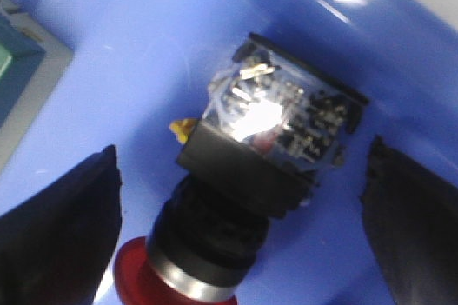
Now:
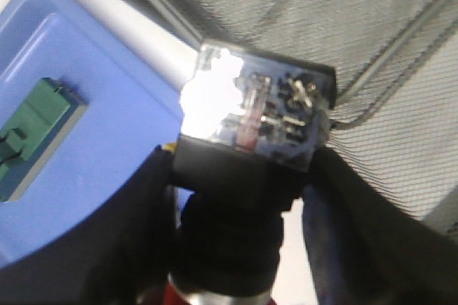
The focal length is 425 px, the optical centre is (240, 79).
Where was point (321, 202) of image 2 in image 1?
on the gripper
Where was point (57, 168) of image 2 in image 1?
hidden
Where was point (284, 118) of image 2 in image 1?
moved
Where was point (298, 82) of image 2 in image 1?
moved
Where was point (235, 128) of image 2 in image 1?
moved
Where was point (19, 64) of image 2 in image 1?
out of view
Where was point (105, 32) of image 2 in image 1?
out of view
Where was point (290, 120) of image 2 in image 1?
moved
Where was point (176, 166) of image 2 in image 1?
on the gripper
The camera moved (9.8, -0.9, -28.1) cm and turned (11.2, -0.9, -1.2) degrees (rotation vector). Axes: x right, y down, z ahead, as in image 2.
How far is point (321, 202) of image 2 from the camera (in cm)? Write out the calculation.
Match in image 1: it moves with the camera, so can't triangulate
Estimated depth: about 10.2 cm
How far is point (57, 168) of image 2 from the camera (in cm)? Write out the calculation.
Match in image 1: hidden, so can't triangulate
Estimated depth: about 42.7 cm
